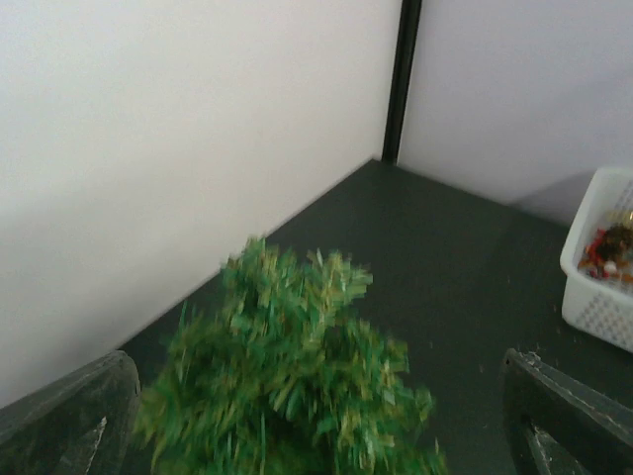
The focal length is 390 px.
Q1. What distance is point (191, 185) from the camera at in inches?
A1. 19.1

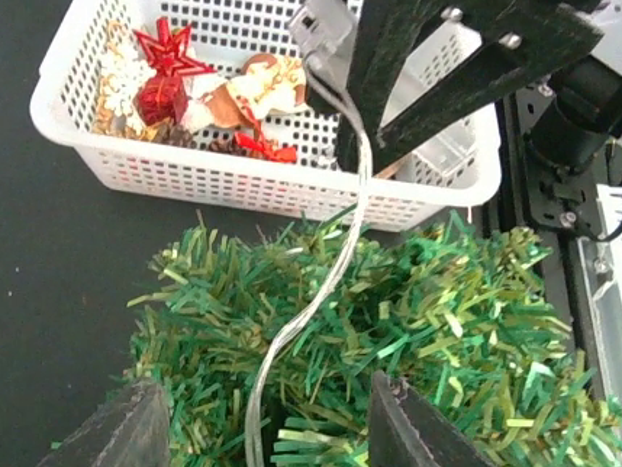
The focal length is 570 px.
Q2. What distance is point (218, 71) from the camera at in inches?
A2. 22.8

